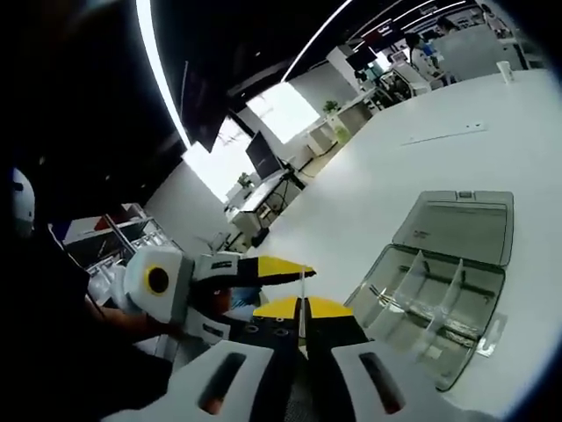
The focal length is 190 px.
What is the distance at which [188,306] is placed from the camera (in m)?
0.15

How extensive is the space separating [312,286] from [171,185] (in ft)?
16.10

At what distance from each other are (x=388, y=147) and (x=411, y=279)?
52.0cm

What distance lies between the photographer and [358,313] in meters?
0.20

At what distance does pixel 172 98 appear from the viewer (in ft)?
5.30

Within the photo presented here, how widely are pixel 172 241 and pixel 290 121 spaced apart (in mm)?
4394

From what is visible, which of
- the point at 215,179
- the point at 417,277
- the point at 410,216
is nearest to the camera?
the point at 417,277

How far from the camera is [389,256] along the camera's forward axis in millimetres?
218

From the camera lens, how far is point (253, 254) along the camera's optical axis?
2.269ft

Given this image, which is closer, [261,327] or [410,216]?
[261,327]

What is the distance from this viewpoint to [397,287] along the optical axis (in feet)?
0.69

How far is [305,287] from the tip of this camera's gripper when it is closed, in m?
0.24

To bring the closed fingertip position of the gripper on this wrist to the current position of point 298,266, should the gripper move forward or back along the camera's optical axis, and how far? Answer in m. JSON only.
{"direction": "forward", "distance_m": 0.023}

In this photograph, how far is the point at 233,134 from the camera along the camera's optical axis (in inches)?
171.54

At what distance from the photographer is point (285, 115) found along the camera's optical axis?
484.1 centimetres

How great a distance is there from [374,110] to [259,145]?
162.46 inches

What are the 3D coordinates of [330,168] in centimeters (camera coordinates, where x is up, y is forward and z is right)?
(20.7, 83.6, 16.2)

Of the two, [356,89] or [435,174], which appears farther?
[356,89]

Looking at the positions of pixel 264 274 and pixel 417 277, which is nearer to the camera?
pixel 264 274

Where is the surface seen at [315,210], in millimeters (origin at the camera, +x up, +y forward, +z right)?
(7, 597, 64)

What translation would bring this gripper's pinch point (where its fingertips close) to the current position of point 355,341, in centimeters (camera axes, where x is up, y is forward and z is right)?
(0.2, -6.8, 1.3)

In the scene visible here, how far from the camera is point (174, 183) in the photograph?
12.985 feet

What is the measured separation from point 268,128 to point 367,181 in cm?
490.0

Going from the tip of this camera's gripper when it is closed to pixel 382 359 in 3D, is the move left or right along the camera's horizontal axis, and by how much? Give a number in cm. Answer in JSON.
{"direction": "right", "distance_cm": 1.9}

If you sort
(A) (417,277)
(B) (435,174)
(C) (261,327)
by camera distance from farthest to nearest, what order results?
(B) (435,174)
(A) (417,277)
(C) (261,327)

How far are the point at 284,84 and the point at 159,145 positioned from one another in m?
4.03

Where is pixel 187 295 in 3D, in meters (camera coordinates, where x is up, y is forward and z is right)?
(-0.084, 0.150, -0.110)
